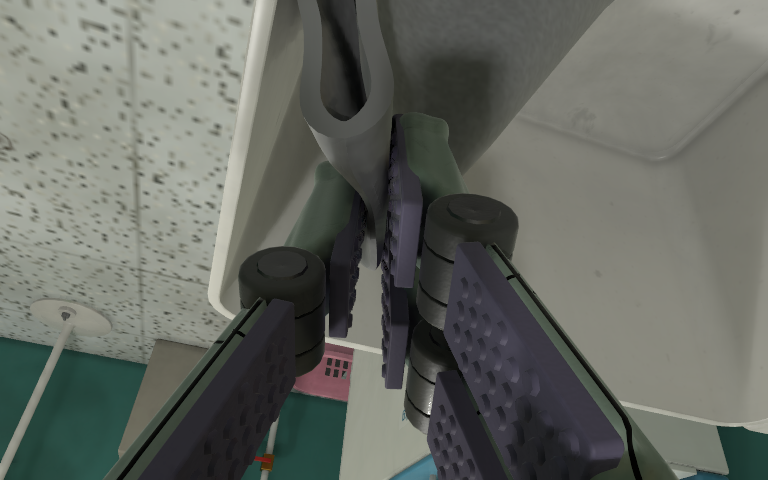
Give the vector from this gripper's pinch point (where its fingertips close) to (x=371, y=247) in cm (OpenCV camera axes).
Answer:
(-0.1, 0.6, 0.5)

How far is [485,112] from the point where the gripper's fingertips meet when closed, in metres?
0.061

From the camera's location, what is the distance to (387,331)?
115mm

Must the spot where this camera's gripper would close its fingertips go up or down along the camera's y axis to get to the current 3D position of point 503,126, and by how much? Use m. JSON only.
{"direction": "up", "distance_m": 0.033}

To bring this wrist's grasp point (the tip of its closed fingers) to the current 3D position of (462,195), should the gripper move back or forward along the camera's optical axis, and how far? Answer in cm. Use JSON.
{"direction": "back", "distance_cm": 3.7}

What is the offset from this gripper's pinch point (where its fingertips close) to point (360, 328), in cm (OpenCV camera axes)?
(-1.6, 7.3, 29.8)

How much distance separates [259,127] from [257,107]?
0.131 feet

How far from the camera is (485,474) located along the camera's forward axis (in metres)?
0.078

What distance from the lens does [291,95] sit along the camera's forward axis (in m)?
0.492

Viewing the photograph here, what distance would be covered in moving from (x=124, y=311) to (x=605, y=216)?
2187mm

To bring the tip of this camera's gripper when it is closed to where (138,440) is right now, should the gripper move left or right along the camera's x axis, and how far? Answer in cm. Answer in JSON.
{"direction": "left", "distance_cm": 2.8}

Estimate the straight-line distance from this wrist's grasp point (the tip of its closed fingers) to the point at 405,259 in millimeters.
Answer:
34

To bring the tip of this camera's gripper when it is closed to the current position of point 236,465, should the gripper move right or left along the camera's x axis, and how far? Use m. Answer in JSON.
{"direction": "left", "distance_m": 0.018}

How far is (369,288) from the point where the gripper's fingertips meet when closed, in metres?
0.322

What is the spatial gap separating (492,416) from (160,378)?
2.586 meters

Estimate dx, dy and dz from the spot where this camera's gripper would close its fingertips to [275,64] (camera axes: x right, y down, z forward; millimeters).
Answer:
(-50, -80, 134)

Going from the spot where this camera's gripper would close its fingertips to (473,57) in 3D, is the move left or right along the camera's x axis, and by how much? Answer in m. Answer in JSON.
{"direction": "right", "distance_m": 0.030}

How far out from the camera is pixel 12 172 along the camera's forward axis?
1.627 m

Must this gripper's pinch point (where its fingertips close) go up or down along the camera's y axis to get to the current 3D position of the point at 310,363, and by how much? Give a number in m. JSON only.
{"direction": "down", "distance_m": 0.026}

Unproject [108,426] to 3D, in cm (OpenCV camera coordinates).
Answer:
(-127.1, 86.0, 254.5)
